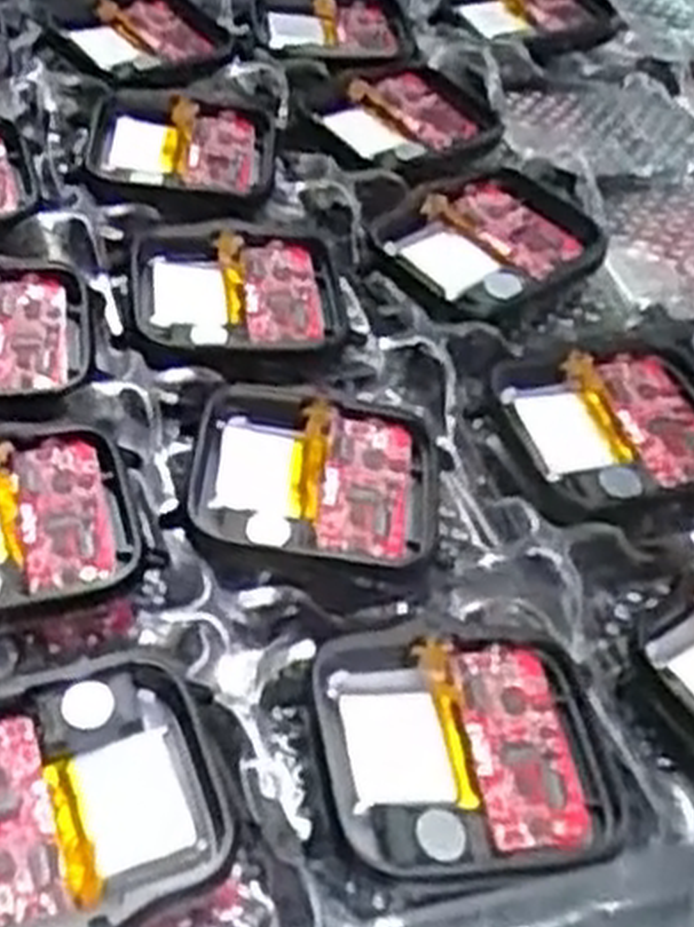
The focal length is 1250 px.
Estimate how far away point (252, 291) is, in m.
0.253
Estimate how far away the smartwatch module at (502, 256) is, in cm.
26.6
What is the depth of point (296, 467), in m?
0.217
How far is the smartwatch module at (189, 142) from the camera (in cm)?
28.8
